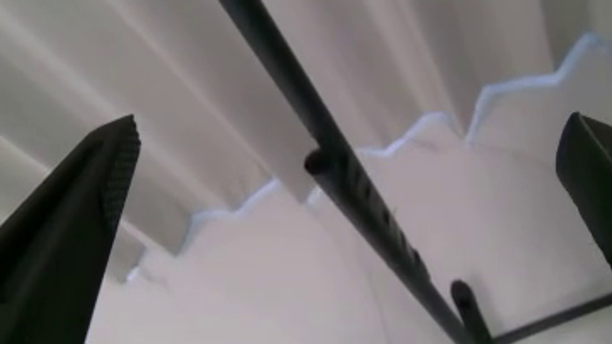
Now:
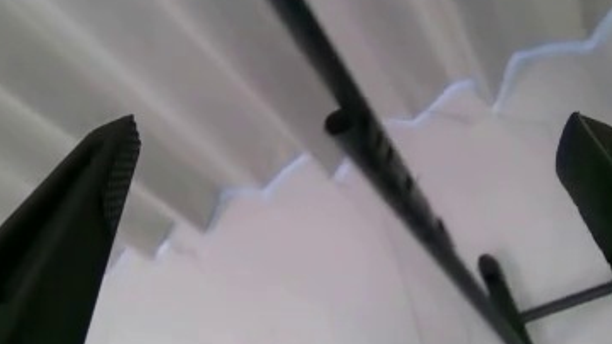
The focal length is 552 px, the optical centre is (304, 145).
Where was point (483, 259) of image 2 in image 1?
[456, 285]
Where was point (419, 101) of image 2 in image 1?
[391, 131]
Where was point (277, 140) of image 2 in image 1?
[249, 165]
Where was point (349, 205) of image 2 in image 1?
[323, 230]
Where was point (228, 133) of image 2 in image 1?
[203, 158]
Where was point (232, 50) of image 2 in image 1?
[209, 76]
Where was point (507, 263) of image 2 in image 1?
[479, 289]
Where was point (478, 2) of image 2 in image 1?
[450, 33]
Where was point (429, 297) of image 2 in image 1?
[402, 323]
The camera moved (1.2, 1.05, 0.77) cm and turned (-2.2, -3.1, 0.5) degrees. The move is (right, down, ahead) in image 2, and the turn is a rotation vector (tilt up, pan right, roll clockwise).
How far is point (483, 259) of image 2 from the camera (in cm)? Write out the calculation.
Match in image 1: (456, 285)
Lens distortion: small
Corrected for the turn = (456, 285) rotated by (2.2, 3.1, -0.5) degrees = (488, 263)
Parallax in x = 488 − 483 = 5 px, too small to triangulate
Estimated depth ≈ 104.7 cm
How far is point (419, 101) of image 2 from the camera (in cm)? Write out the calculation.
Match in image 1: (391, 131)
Lens distortion: small
Corrected for the turn = (391, 131) rotated by (2.2, 3.1, -0.5) degrees = (422, 109)
Parallax in y = 109 − 101 = 8 px, too small to triangulate
Estimated depth ≈ 132.3 cm
